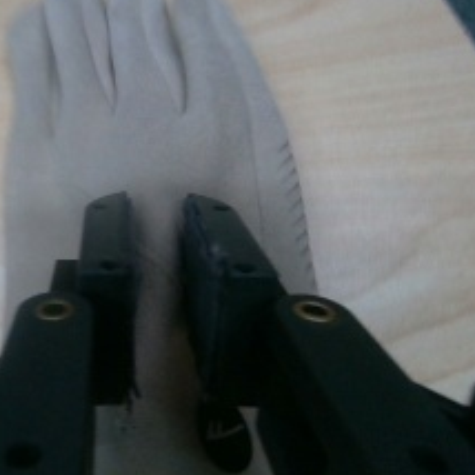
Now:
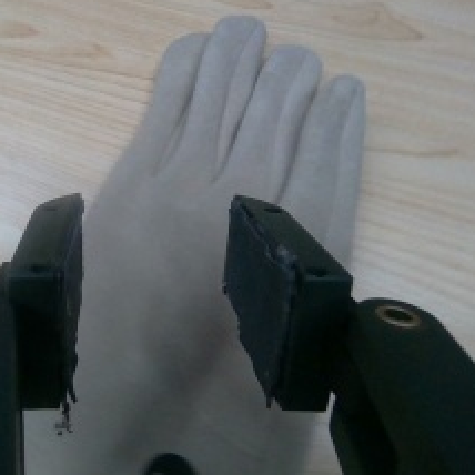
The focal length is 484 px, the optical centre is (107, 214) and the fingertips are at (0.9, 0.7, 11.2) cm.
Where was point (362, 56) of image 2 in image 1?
out of view
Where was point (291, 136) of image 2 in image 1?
[167, 44]
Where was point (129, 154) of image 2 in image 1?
[16, 133]
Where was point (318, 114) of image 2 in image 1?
[182, 15]
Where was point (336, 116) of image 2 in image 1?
[199, 10]
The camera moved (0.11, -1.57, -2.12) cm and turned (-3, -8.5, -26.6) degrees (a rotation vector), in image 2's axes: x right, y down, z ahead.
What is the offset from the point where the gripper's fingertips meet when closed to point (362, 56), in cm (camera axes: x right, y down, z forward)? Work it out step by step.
In image 1: out of view, so can't triangulate
Depth by eye: about 20.9 cm
Right of the camera = (x - centre x) * depth / focal length = (362 - 107) * 20.9 / 484 = 11.0 cm
Down from the camera = (y - centre y) * depth / focal length = (56 - 214) * 20.9 / 484 = -6.8 cm
Offset = (right, down, depth) - fingertips = (11.0, -6.8, 20.9) - (0.9, 0.7, 11.2) = (10.1, -7.5, 9.7) cm
If I closed now, would that point be between the fingertips? no
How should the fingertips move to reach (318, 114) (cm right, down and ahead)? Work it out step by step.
In image 1: (182, 15)
Lens distortion: small
Without the rotation = (182, 15) rotated by (3, 8.5, 26.6) degrees = (352, 51)
Disparity in y = 51 - 114 = -63 px
Pixels from centre = 51 - 214 = -163 px
Depth = (focal length * move down - pixels from centre * move ahead) / disparity = (484 * (-1.57) - (-163) * (-2.12)) / (-63) = (-759.88 - 345.56) / (-63) = -1105.44 / (-63) = 17.5 cm
Right of the camera = (x - centre x) * depth / focal length = (318 - 107) * 17.5 / 484 = 7.6 cm
Down from the camera = (y - centre y) * depth / focal length = (114 - 214) * 17.5 / 484 = -3.6 cm
Offset = (right, down, depth) - fingertips = (7.6, -3.6, 17.5) - (0.9, 0.7, 11.2) = (6.7, -4.3, 6.3) cm
If I closed now, would that point be between the fingertips? no
